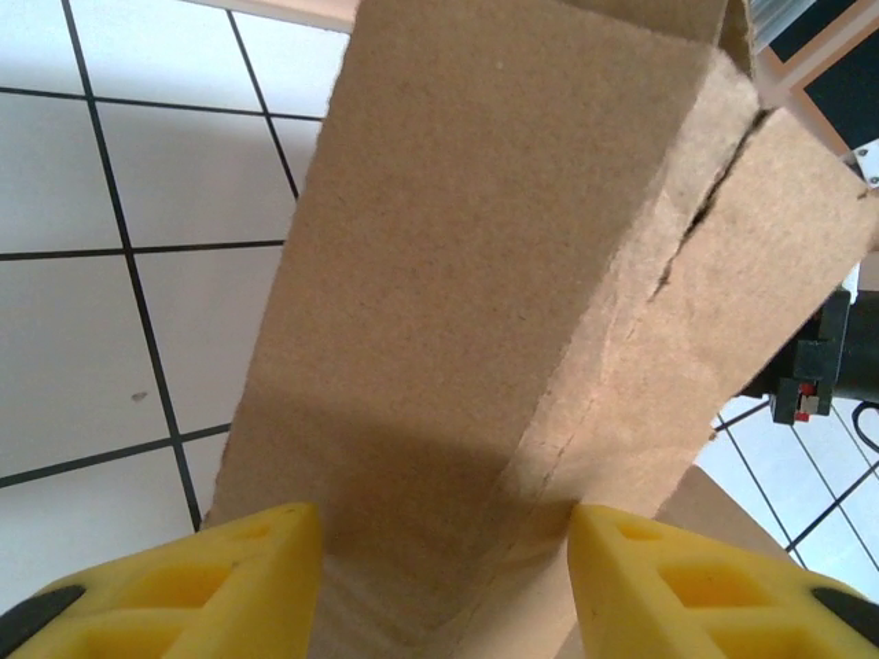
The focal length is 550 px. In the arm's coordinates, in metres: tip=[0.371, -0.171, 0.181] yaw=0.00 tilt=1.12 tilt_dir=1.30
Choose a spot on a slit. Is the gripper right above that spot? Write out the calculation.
Slit: at (701, 221)
Going straight down, the gripper lands at: (445, 530)
Error right in the picture ≈ 0.006 m
Error up in the picture ≈ 0.028 m
Picture right, in the arm's axes = (cos(yaw), sin(yaw)) = (cos(0.00), sin(0.00)) = (1.000, 0.000)
Picture up, in the arm's axes = (-sin(yaw), cos(yaw)) = (0.000, 1.000)
Move = error right · picture right + error up · picture up = 0.006 · (1.000, 0.000) + 0.028 · (0.000, 1.000) = (0.006, 0.028) m
Goal = tip + move = (0.371, -0.171) + (0.006, 0.028) = (0.377, -0.143) m
Length of the move = √(0.006² + 0.028²) = 0.029 m
Lined up (within 0.02 m)? 0.029 ≥ 0.02, so no
